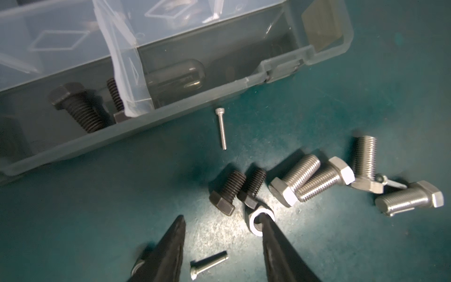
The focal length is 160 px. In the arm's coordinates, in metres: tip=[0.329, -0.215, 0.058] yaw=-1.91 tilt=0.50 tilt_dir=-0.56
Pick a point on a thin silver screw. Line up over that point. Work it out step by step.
Thin silver screw: at (209, 264)
Where the gripper would land: (216, 206)
Gap right in the image ≈ -0.005 m
Gap up in the image ≈ -0.057 m
Image right, in the arm's axes = (cos(yaw), sin(yaw)) = (cos(-1.91), sin(-1.91)) = (-0.333, -0.943)
Image up, in the arm's axes = (-sin(yaw), cos(yaw)) = (0.943, -0.333)
Move = gap right × image right + gap up × image up = -0.005 × (-0.333, -0.943) + (-0.057) × (0.943, -0.333) = (-0.052, 0.024) m
Target = tip + move = (0.329, -0.215) + (-0.052, 0.024) = (0.277, -0.191) m
Length of the move = √((-0.052)² + 0.024²) = 0.057 m
Lined up to begin with (within 0.02 m)? 0.057 ≥ 0.02, so no
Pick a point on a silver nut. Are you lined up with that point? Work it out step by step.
Silver nut: at (255, 223)
Where the gripper would land: (216, 206)
Gap right in the image ≈ 0.036 m
Gap up in the image ≈ -0.022 m
Image right, in the arm's axes = (cos(yaw), sin(yaw)) = (cos(-1.91), sin(-1.91)) = (-0.333, -0.943)
Image up, in the arm's axes = (-sin(yaw), cos(yaw)) = (0.943, -0.333)
Move = gap right × image right + gap up × image up = 0.036 × (-0.333, -0.943) + (-0.022) × (0.943, -0.333) = (-0.033, -0.027) m
Target = tip + move = (0.329, -0.215) + (-0.033, -0.027) = (0.296, -0.242) m
Length of the move = √((-0.033)² + (-0.027)²) = 0.043 m
Lined up (within 0.02 m)? 0.043 ≥ 0.02, so no
